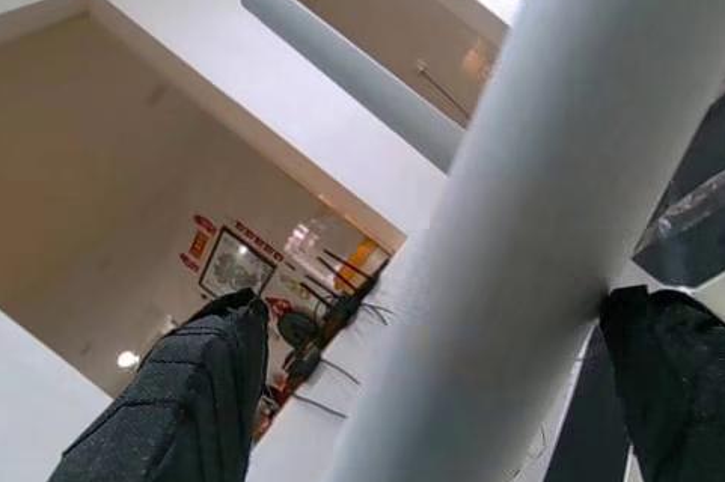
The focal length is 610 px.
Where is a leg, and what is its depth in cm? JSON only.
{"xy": [562, 222], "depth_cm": 8.7}
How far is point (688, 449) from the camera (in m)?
0.076
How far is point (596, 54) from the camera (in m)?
0.081
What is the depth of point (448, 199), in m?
0.093
